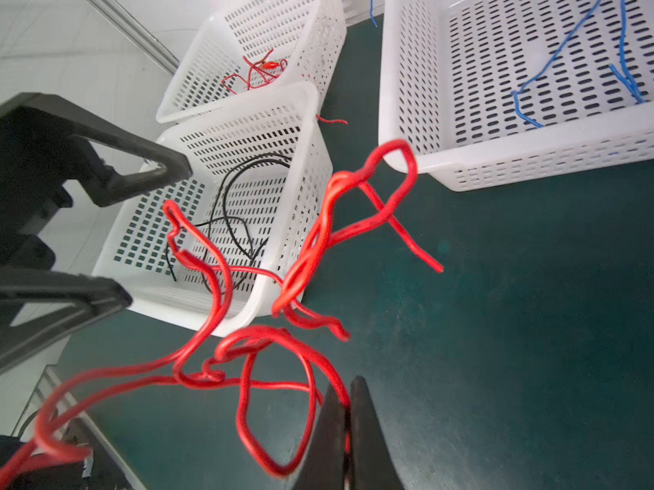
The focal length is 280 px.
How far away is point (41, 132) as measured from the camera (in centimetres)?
16.6

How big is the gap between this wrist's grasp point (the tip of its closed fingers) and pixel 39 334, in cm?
13.2

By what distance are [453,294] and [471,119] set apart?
0.599ft

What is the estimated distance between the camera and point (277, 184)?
1.426ft

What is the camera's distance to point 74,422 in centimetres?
49.6

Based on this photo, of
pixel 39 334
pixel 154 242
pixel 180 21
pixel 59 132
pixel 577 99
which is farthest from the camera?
pixel 180 21

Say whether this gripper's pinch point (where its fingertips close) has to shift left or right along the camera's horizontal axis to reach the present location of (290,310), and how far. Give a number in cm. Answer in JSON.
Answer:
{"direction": "left", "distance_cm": 1.7}

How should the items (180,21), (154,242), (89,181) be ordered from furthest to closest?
1. (180,21)
2. (154,242)
3. (89,181)

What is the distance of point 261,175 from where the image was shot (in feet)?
1.529

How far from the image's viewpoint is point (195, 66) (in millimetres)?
569

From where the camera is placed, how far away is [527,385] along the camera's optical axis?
0.653 ft

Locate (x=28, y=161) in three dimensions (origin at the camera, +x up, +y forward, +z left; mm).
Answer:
(44, 166, 167)

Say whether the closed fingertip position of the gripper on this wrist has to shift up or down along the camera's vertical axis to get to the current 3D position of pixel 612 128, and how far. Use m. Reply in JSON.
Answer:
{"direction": "up", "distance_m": 0.106}

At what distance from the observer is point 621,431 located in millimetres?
166

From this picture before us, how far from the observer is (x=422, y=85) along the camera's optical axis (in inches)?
11.03

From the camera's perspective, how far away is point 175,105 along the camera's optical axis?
54.8cm

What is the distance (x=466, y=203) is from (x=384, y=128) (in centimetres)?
11.8

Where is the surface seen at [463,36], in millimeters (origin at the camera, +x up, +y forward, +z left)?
(251, 334, -176)

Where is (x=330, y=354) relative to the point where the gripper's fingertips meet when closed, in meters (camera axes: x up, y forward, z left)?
(-0.061, 0.200, 0.001)

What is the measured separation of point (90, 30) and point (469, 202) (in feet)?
2.842

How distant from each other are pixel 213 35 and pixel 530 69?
0.599 m

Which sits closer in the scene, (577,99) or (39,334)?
(39,334)

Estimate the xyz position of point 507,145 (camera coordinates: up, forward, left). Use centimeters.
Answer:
(5.8, 16.2, -11.3)

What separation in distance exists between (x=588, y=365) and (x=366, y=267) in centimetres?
19.5

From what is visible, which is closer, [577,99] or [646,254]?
[646,254]

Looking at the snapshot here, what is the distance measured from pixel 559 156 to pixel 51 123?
12.85 inches
